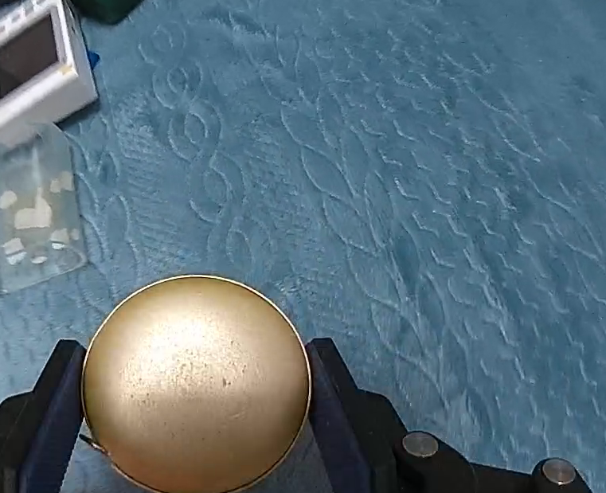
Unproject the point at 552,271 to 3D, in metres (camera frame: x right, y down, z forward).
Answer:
(0.093, 0.010, 0.165)

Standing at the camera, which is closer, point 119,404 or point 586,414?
point 119,404

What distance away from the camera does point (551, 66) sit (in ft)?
0.637

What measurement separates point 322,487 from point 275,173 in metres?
0.115

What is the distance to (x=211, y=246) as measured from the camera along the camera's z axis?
179 mm

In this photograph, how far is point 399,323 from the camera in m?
0.164

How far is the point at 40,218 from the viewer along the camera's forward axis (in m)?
0.189

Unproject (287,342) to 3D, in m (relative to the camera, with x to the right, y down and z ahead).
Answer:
(-0.003, 0.021, 0.108)

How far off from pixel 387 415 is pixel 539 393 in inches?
3.69

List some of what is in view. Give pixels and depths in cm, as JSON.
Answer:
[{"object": "blue blanket", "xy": [469, 155], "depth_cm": 18.3}, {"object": "gold ball", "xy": [196, 386], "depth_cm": 9.7}]

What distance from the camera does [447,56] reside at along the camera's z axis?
20.0 cm

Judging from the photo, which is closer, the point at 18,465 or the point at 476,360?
the point at 18,465

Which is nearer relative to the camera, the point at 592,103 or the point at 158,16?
the point at 592,103

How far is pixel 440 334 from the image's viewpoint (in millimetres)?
161

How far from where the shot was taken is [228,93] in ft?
0.662

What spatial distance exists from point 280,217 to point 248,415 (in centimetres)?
9.5

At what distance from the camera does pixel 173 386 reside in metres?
0.096

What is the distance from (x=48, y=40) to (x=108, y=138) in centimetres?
6.0
